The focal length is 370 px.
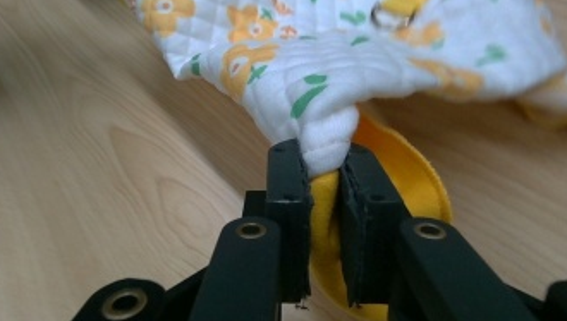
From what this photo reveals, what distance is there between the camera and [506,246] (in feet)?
0.511

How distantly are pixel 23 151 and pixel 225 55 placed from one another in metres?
0.149

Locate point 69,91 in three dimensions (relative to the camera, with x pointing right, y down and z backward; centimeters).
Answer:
(-14.6, -4.7, -25.2)

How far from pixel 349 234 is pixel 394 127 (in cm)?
12.9

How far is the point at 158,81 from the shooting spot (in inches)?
9.77

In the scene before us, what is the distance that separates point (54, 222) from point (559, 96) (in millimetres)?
253

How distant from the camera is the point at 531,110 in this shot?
18.6 centimetres

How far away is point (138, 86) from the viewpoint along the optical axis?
0.247 meters

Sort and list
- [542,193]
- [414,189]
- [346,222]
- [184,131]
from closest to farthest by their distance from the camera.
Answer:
[346,222], [414,189], [542,193], [184,131]

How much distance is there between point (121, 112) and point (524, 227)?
0.226 metres

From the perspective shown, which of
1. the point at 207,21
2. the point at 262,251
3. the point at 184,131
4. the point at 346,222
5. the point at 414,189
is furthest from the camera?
the point at 184,131

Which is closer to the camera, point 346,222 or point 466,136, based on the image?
point 346,222

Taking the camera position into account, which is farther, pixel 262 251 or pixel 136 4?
pixel 136 4

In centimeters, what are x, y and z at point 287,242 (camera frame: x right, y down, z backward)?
(0.1, 1.7, -7.8)

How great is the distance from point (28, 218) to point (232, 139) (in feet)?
0.368

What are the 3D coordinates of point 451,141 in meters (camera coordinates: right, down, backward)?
(0.086, -0.010, -0.191)

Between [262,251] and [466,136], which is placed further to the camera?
[466,136]

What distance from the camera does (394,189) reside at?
0.080 meters

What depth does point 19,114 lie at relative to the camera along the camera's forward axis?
0.244 metres

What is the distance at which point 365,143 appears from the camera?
0.135 meters

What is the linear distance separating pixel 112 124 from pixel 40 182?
5.0 centimetres

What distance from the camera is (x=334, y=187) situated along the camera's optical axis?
0.310 feet

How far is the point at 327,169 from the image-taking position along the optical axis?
96 millimetres
